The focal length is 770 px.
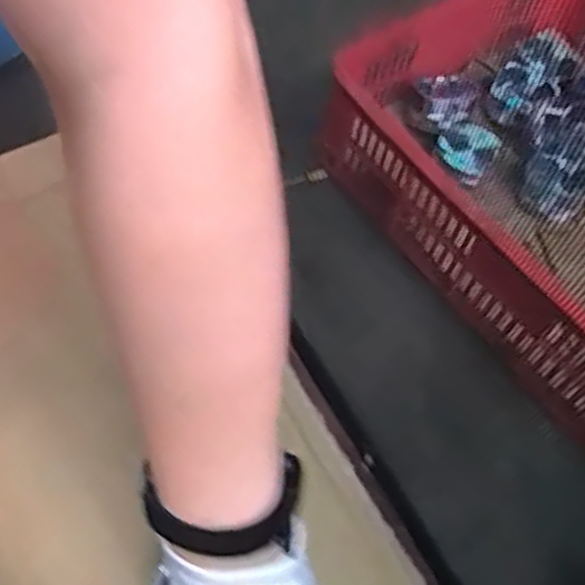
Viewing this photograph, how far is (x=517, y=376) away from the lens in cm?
82.8

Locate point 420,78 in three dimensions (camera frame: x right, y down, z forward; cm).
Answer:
(14.9, -25.9, 95.3)

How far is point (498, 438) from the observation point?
791 mm

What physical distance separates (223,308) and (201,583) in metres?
0.177

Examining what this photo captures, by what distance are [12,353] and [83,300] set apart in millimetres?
66

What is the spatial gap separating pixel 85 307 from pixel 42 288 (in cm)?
4.0

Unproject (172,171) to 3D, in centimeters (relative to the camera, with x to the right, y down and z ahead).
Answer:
(-3.1, -3.1, 19.5)

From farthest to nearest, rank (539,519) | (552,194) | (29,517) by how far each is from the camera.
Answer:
1. (552,194)
2. (539,519)
3. (29,517)

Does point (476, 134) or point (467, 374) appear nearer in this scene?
point (467, 374)

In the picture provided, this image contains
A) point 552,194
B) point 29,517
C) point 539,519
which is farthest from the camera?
point 552,194

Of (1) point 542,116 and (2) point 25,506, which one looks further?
(1) point 542,116

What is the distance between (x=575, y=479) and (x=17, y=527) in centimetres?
51.7

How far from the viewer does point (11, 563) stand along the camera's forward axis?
0.489 m

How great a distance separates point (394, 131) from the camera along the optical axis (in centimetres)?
81.6

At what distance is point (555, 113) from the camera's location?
3.046 feet

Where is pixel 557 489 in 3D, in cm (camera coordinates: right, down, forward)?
(23.5, 17.9, 76.5)

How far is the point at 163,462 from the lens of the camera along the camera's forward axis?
0.300 meters

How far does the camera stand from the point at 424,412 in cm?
80.2

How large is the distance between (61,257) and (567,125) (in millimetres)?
628

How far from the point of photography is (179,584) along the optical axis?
36.3cm

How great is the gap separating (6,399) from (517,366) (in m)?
0.520

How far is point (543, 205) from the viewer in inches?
36.48
